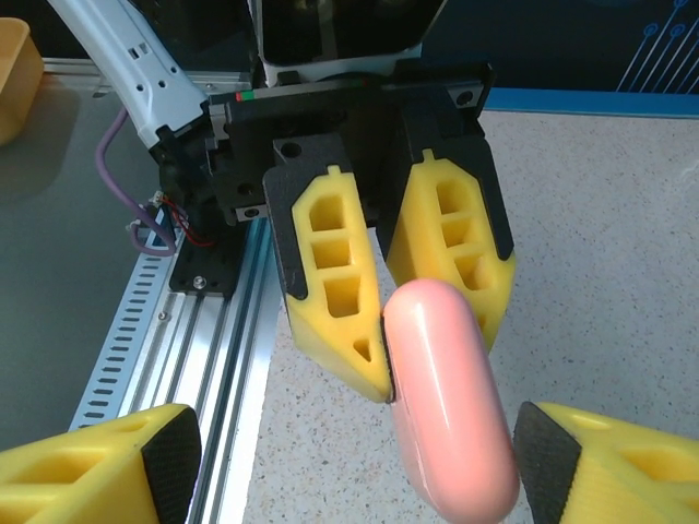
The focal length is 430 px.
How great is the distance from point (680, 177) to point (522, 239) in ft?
0.850

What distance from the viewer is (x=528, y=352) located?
426 mm

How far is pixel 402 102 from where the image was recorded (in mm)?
134

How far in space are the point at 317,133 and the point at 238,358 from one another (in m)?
0.334

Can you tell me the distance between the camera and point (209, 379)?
41.2 centimetres

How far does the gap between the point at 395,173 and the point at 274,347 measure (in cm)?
32.0

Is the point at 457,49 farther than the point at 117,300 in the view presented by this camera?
Yes

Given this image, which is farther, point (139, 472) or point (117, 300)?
point (117, 300)

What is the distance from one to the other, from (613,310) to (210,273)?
43.5 centimetres

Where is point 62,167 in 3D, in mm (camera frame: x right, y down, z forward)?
(-389, -133, 570)

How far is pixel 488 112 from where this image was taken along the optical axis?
639mm

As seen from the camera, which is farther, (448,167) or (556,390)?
(556,390)

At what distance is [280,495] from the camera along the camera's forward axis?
13.97 inches

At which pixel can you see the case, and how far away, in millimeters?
(448, 404), 96 millimeters

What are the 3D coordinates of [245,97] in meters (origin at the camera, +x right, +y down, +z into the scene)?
(-0.032, -0.050, 0.127)

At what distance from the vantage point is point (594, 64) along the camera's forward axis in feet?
2.149

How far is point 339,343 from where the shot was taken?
4.45 inches

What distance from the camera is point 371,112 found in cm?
13.4
